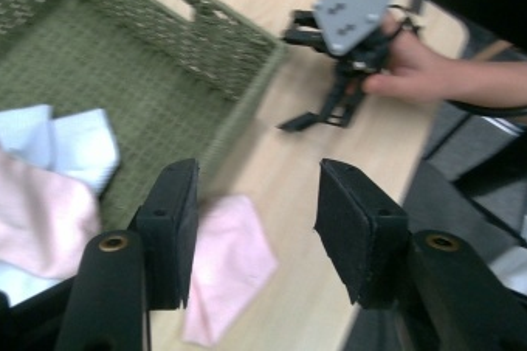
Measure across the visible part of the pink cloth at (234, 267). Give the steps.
True span ≈ 12.7 cm
Edges: (225, 331), (244, 197)
Span in pixels = √((244 − 225)² + (331 − 197)²) = 135 px
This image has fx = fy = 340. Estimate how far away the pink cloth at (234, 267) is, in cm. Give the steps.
Distance from the camera = focal length × true span / span in pixels = 340 × 12.7 / 135 = 32.0 cm
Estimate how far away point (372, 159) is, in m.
0.389
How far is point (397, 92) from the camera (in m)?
0.325
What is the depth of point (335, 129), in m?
0.392
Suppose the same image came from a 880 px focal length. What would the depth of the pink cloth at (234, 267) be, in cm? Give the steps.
Distance from the camera = focal length × true span / span in pixels = 880 × 12.7 / 135 = 82.8 cm
